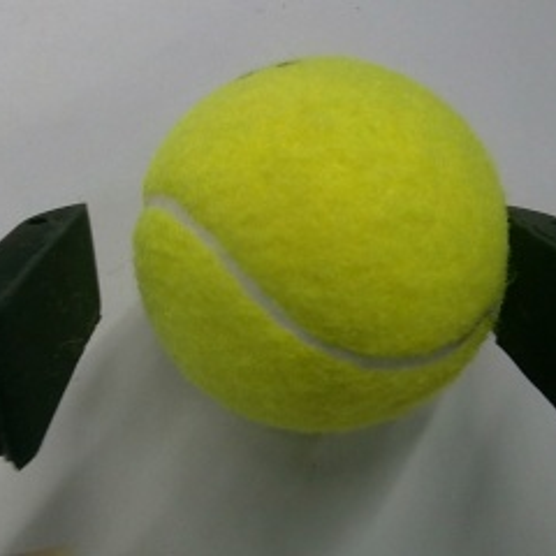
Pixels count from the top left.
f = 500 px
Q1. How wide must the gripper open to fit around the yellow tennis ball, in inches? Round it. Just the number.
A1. 2

